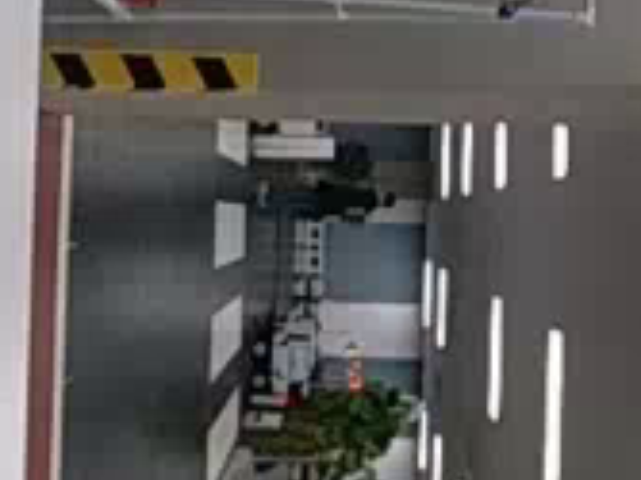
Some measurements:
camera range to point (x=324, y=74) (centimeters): 210.4
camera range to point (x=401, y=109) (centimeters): 248.6
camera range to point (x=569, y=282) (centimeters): 619.2
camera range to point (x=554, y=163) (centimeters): 660.4
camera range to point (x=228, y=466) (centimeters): 762.7
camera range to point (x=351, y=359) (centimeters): 1054.0
